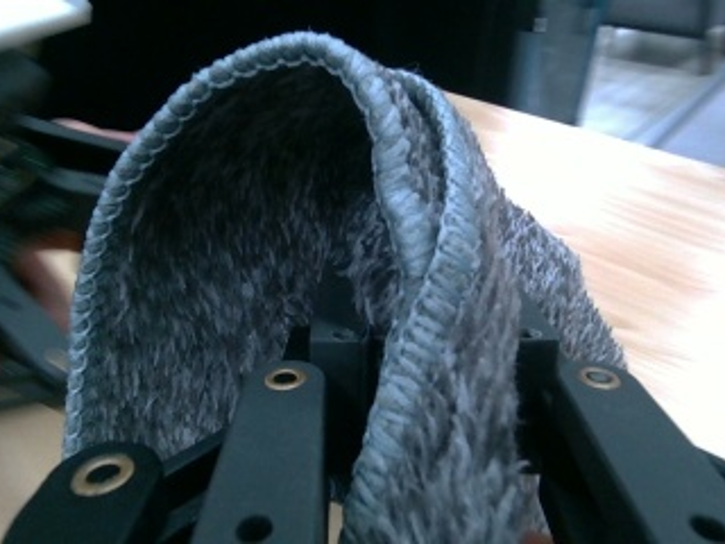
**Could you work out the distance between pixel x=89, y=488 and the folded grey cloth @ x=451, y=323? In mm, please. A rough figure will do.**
47 mm

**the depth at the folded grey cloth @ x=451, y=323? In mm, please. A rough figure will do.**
65 mm

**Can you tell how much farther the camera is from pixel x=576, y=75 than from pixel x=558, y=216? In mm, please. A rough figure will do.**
1373 mm

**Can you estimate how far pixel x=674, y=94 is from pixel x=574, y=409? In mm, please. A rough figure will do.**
2792 mm

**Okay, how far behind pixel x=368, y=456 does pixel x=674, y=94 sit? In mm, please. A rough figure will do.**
2231 mm

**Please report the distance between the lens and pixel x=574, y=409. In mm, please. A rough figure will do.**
67 mm

